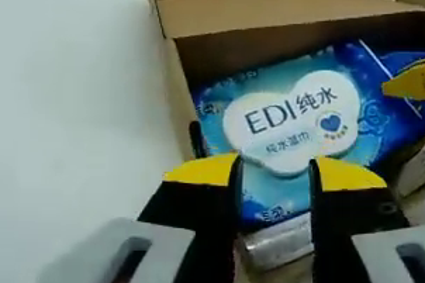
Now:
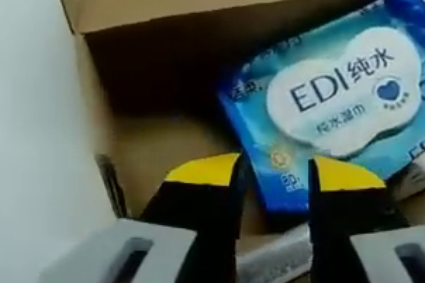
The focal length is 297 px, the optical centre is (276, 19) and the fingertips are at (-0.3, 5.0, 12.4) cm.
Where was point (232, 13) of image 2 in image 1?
[284, 30]
